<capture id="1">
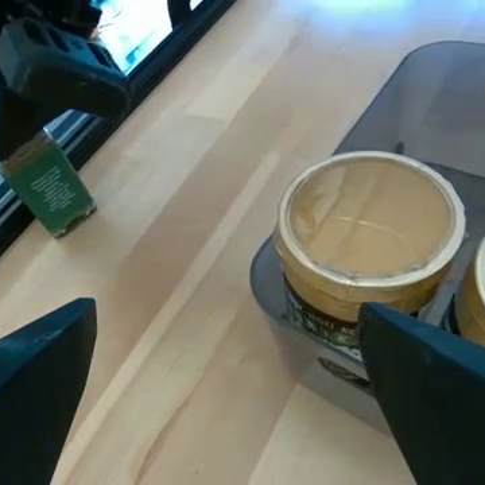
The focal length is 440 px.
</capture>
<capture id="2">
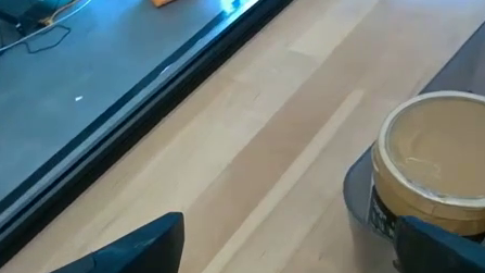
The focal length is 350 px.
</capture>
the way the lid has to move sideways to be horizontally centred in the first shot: left.
